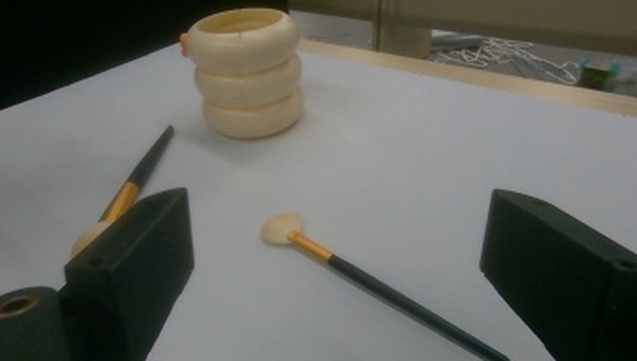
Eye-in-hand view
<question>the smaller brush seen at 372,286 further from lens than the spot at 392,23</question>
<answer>No.</answer>
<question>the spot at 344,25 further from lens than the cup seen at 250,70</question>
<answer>Yes.</answer>
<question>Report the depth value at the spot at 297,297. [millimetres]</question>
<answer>223mm.</answer>
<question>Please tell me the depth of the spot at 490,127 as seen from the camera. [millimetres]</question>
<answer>361mm.</answer>
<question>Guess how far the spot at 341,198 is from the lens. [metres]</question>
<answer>0.290m.</answer>
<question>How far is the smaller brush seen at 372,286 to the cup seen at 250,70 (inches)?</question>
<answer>8.0in.</answer>
